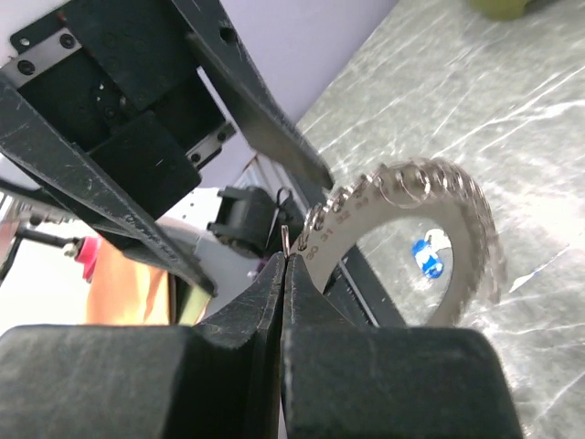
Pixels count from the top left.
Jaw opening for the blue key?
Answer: 2.4 cm
